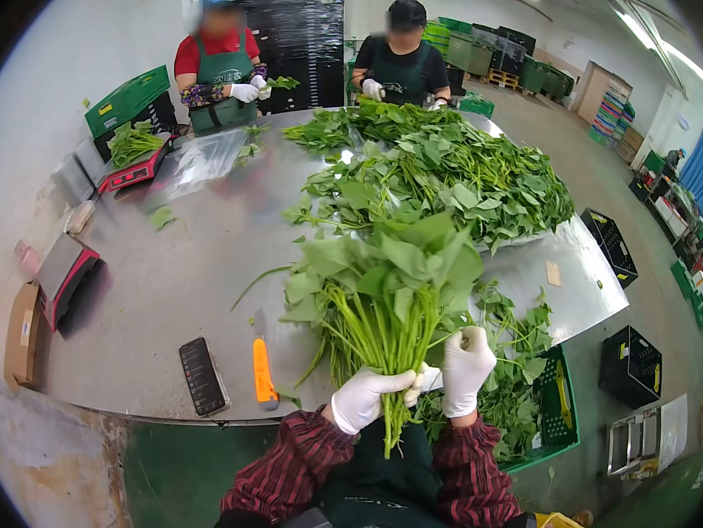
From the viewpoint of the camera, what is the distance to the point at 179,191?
2.708ft

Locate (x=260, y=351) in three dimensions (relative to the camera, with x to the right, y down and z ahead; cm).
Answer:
(-18.0, 17.1, 49.1)

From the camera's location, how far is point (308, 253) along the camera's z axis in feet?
1.17

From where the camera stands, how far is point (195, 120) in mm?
1081

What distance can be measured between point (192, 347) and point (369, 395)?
1.350ft

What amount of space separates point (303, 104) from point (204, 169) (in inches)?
75.59

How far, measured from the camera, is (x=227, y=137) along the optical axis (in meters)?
1.02

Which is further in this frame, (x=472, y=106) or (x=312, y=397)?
(x=472, y=106)

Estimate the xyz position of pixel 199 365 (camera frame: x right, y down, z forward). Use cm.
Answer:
(-31.7, 20.4, 46.6)

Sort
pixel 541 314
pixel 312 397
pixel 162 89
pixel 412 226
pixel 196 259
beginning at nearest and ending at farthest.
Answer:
pixel 412 226 < pixel 312 397 < pixel 541 314 < pixel 196 259 < pixel 162 89

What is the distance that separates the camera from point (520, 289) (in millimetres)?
612

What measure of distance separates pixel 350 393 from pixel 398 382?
6.0 cm

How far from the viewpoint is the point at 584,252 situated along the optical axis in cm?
70.3

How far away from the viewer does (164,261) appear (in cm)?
64.9

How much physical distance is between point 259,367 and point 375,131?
85.8cm

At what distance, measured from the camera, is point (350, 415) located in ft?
0.95

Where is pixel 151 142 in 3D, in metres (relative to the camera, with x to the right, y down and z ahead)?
(-0.882, -0.547, 0.858)

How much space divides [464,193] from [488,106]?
3062 mm

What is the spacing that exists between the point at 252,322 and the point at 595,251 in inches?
45.94

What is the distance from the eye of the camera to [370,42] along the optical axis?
1012mm

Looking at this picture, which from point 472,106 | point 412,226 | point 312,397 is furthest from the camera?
point 472,106

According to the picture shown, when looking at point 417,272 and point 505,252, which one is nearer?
point 417,272

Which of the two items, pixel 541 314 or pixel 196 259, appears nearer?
pixel 541 314
